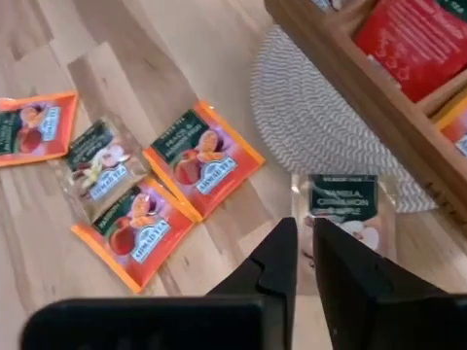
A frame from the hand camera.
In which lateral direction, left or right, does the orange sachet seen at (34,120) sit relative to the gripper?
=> left
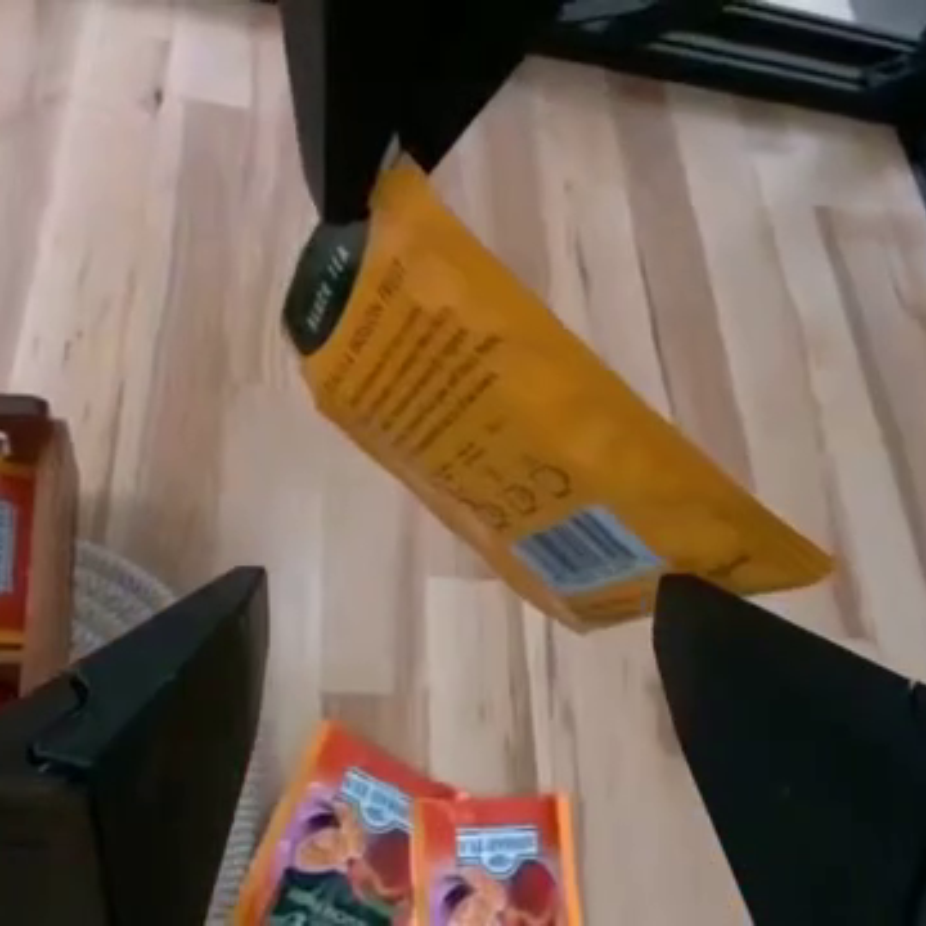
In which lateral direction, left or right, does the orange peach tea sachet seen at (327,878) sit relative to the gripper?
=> left
